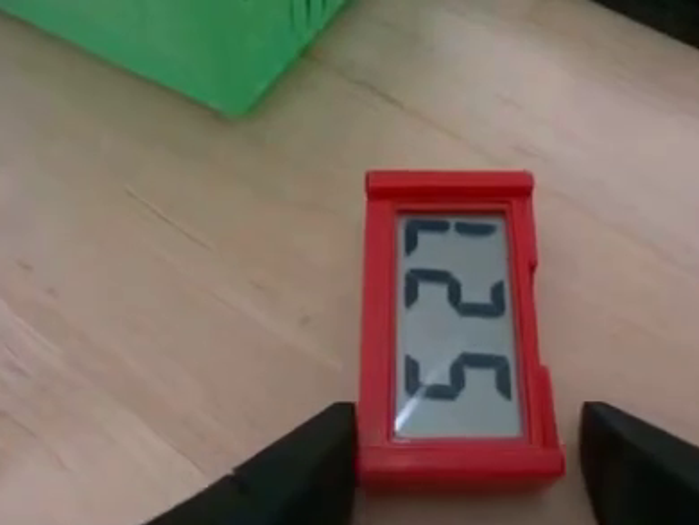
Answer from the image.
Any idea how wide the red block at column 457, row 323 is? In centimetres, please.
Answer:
3.3 cm
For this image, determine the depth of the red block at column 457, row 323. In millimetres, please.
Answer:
113 mm
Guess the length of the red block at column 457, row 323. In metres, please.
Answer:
0.064 m
